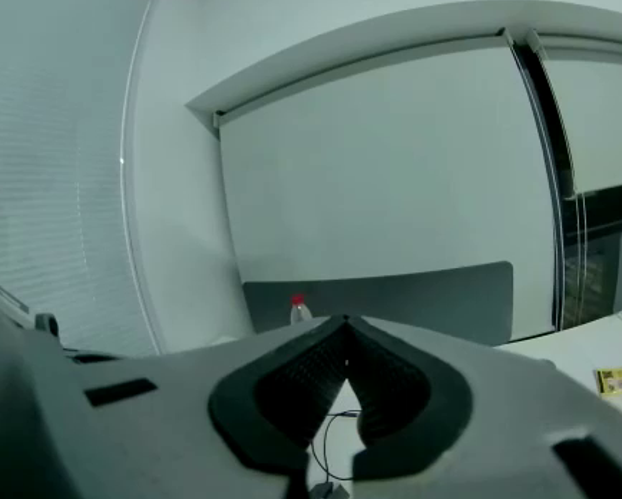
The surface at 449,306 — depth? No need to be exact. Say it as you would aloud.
Four hundred seventy millimetres
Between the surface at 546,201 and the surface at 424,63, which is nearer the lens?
The surface at 546,201
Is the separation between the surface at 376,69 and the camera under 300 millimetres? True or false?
False
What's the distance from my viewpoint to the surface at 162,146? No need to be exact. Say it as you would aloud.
Seven hundred thirty millimetres
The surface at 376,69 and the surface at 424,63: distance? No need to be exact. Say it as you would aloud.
One hundred seventy-four millimetres
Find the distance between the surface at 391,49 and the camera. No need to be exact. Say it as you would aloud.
Five hundred thirty-three millimetres
